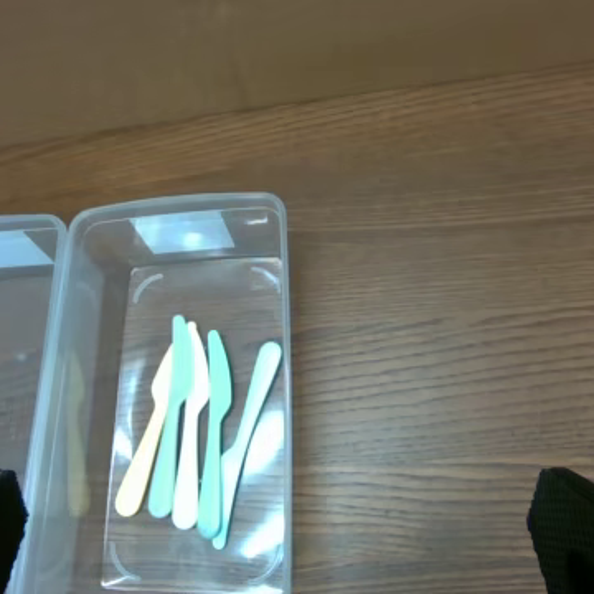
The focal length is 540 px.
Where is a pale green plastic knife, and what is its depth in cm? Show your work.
Position in the image: (210, 518)
Edges: (210, 538), (221, 342)
Apparent size = sqrt((221 - 210)^2 + (538 - 342)^2) = 196 px
Real size: about 16.3 cm
Depth = focal length * real size / apparent size = 540 * 16.3 / 196 = 44.9 cm
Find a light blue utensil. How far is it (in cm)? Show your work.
Position in the image: (162, 485)
Edges: (159, 517), (186, 328)
Apparent size = sqrt((186 - 159)^2 + (517 - 328)^2) = 191 px
Real size: about 16.4 cm
Depth = focal length * real size / apparent size = 540 * 16.4 / 191 = 46.4 cm
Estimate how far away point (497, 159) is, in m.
0.514
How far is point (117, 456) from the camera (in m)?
0.474
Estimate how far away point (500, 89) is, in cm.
54.1
